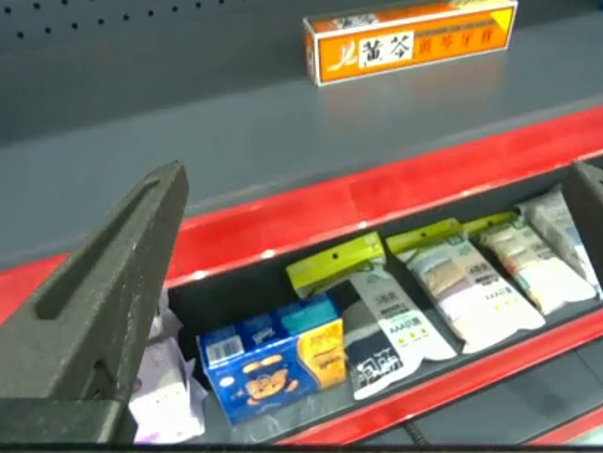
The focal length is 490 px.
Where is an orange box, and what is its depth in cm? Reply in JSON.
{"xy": [366, 41], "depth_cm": 40.0}
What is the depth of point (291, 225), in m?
0.33
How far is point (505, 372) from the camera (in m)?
0.70
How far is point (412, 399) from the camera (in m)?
0.65
